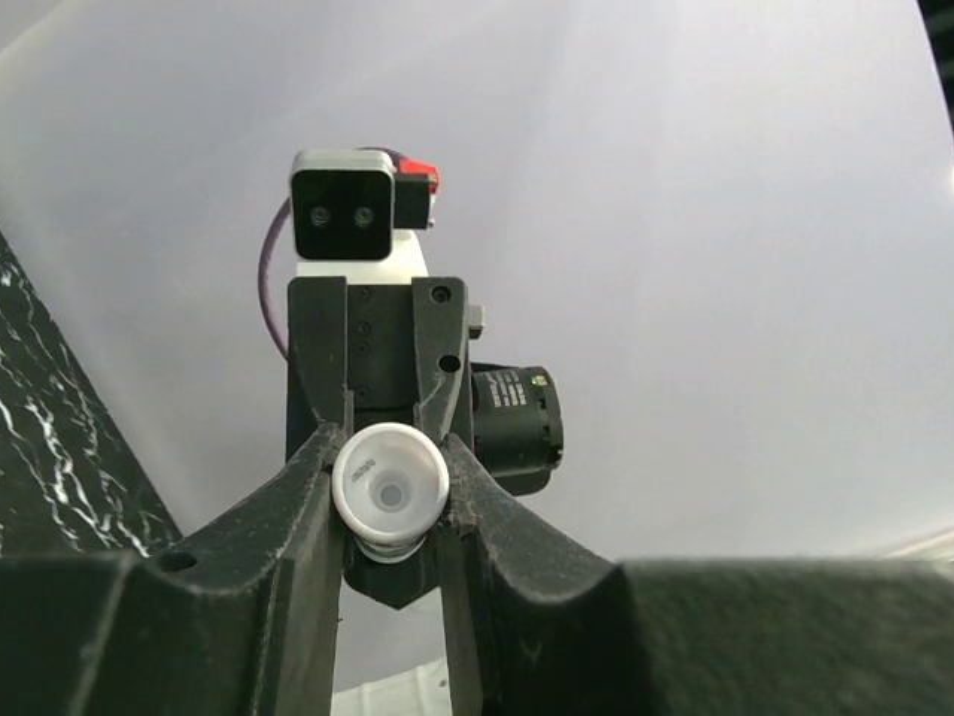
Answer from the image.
- So how far away from us is the white cap in this picture?
A: 16.7 inches
B: 8.8 inches
C: 2.5 inches
D: 4.7 inches
- D: 4.7 inches
- I'd like to know the width of the white cap.
A: 3.8 inches
B: 1.8 inches
C: 0.8 inches
- C: 0.8 inches
